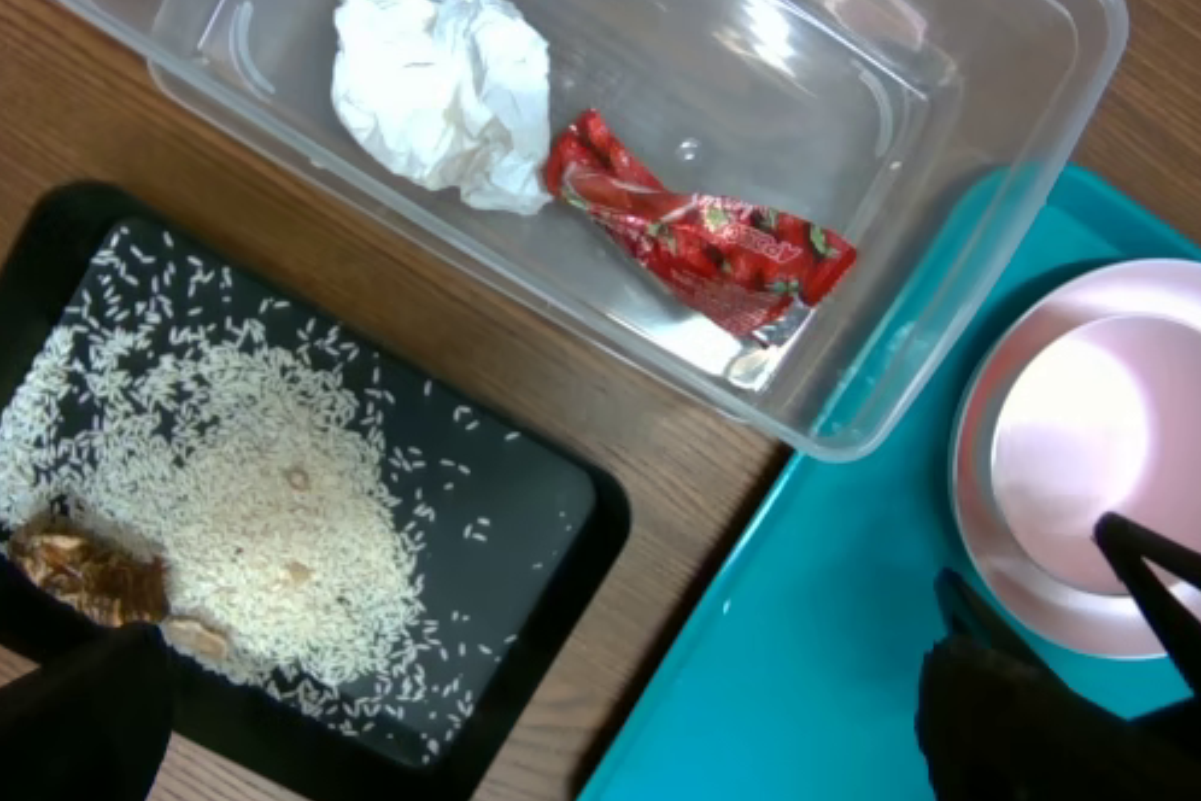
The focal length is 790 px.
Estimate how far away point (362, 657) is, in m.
0.36
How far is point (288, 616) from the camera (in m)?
0.36
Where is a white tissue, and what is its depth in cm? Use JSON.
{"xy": [442, 51], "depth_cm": 30.5}
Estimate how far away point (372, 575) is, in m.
0.36
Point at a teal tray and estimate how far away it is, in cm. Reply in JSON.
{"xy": [765, 737], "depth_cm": 37.9}
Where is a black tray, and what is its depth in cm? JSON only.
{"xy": [517, 582], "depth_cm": 36.5}
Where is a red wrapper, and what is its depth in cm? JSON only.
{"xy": [743, 259], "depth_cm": 30.8}
